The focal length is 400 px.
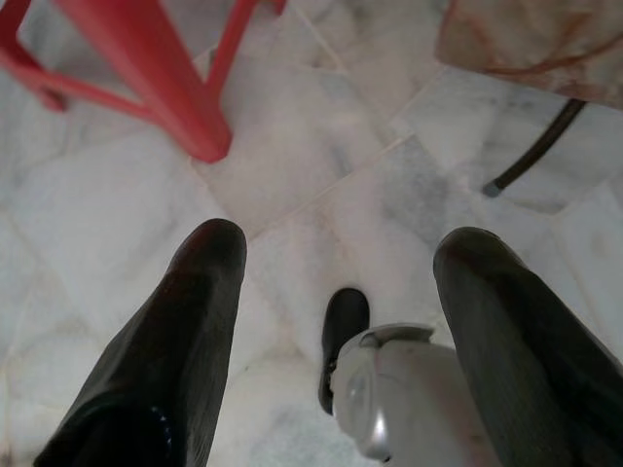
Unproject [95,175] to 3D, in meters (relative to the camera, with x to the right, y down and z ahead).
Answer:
(-0.370, -0.096, 0.663)

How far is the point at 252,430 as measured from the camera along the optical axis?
2.035 ft

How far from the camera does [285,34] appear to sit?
2.267ft

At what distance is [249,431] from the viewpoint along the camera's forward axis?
2.035 feet

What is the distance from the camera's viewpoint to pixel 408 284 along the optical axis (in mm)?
644

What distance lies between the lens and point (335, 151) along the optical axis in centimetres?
66.8

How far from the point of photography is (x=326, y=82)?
681 mm

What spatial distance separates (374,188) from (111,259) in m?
0.455

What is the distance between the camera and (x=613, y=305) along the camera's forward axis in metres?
0.639

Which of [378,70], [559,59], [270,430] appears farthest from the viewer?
[378,70]

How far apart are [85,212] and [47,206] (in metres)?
0.067

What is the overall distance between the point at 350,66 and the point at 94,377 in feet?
2.311

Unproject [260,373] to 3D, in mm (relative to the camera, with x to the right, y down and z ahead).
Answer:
(-85, 228, 629)

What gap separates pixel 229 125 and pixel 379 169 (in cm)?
26.8

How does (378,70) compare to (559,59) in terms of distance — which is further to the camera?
(378,70)

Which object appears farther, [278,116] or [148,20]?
[278,116]

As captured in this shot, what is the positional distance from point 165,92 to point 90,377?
0.465 m

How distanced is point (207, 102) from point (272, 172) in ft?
0.533

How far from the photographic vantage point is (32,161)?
667mm

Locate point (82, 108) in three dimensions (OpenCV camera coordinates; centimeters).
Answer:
(-40.1, -21.4, 67.5)

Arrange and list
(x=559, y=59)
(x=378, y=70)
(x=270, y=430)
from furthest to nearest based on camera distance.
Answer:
(x=378, y=70) → (x=270, y=430) → (x=559, y=59)

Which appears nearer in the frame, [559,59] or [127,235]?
[559,59]

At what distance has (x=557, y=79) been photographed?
0.393 m
